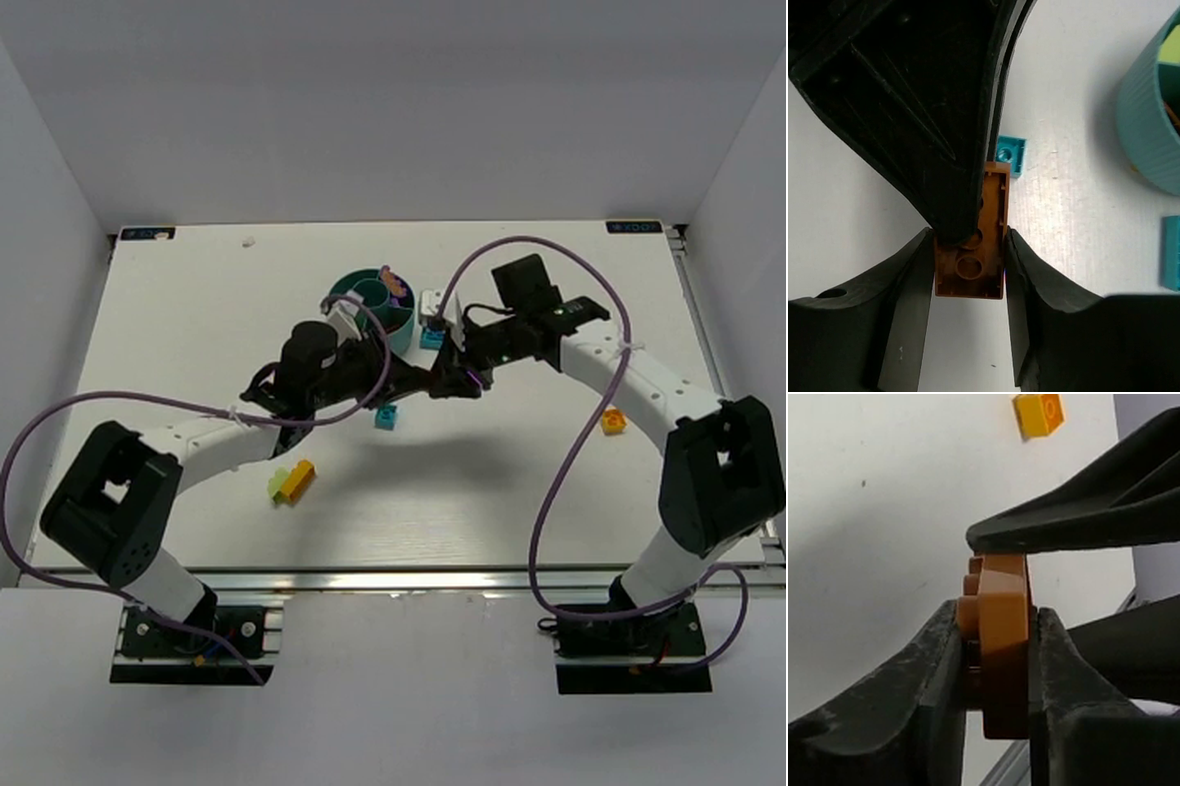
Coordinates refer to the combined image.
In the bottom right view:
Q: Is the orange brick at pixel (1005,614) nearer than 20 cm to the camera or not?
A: Yes.
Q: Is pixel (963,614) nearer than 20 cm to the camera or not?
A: Yes.
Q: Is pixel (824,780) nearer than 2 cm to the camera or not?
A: No.
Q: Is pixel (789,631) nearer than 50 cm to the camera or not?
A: Yes.
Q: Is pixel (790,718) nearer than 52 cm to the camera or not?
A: Yes.
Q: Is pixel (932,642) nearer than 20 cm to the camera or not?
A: Yes.
